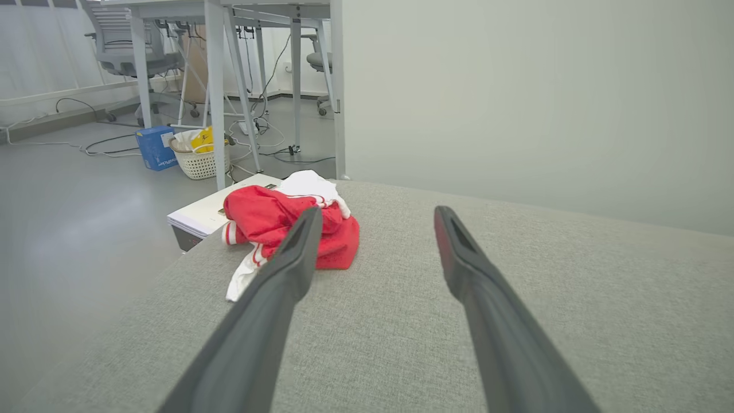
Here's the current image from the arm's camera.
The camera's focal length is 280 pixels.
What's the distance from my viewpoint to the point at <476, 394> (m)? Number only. 0.200
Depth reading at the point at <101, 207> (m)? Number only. 1.131
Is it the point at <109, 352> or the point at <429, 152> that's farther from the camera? point at <429, 152>
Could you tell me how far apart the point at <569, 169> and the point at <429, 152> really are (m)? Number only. 0.310
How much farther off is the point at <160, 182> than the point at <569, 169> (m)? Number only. 0.720
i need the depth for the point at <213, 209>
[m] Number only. 0.785
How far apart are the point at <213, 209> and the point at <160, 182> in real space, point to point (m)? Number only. 0.784
